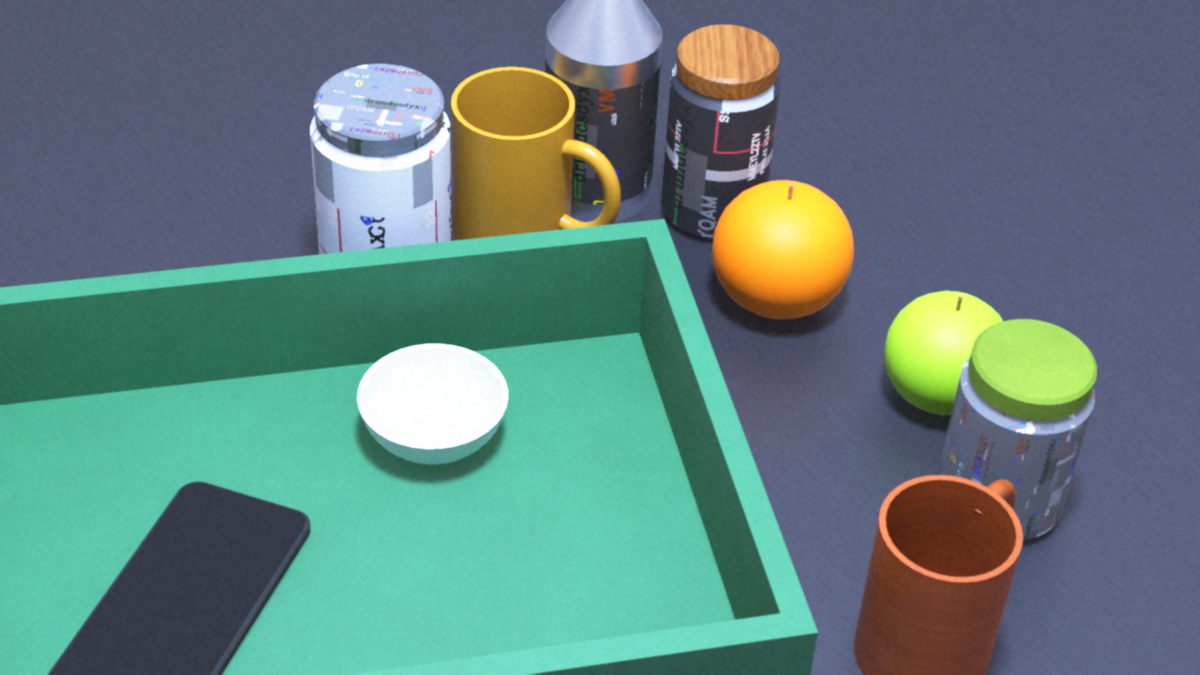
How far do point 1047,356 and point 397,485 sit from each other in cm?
34.4

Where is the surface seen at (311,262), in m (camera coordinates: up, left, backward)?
(0.041, 0.156, -1.061)

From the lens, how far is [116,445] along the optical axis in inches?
41.45

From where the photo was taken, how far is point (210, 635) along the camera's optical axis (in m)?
0.951

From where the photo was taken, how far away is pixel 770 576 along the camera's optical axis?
0.909m

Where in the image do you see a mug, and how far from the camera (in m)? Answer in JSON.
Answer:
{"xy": [518, 166], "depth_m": 1.123}

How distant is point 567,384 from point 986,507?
10.58 inches

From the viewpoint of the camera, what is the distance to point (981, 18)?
1.403 m

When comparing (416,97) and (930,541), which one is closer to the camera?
(930,541)

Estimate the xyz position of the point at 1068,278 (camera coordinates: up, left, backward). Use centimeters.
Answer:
(3.6, -28.5, -119.3)

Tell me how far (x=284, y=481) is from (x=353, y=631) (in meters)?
0.110

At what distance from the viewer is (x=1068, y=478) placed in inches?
39.73

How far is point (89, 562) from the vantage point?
992 mm

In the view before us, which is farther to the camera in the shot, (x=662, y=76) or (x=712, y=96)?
(x=662, y=76)

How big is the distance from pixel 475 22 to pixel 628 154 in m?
0.243

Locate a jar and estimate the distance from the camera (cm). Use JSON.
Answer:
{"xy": [1023, 416], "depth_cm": 96.8}

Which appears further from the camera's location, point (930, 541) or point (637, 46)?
point (637, 46)

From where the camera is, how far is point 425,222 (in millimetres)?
1107

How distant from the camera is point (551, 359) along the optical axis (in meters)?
1.117
